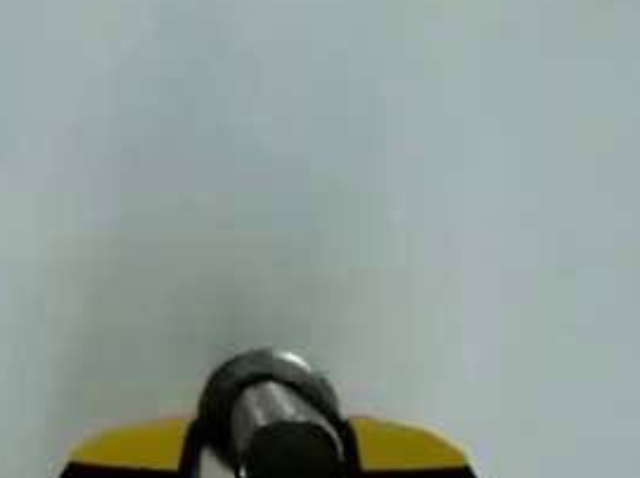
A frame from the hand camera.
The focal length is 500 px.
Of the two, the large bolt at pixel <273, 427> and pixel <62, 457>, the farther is pixel <62, 457>.
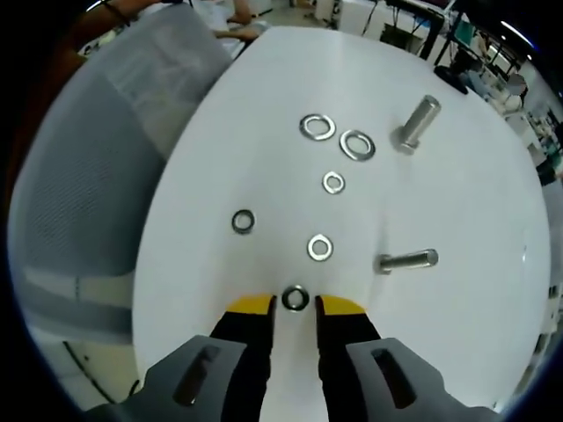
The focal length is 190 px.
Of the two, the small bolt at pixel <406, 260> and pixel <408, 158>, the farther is pixel <408, 158>.
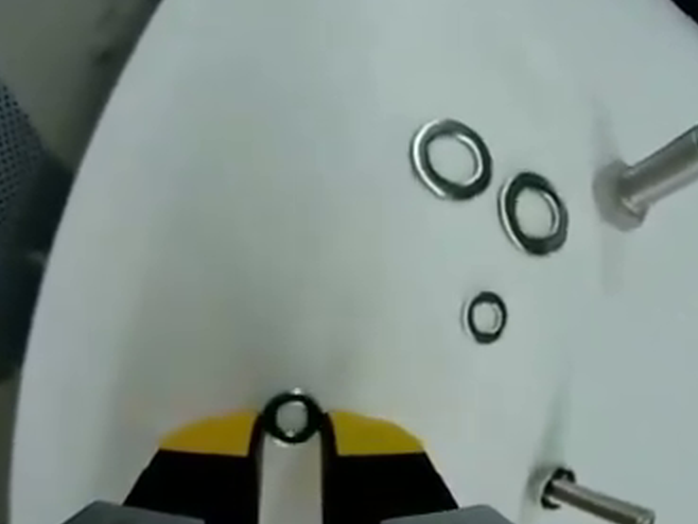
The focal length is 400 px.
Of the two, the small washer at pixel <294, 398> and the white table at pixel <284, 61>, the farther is the white table.
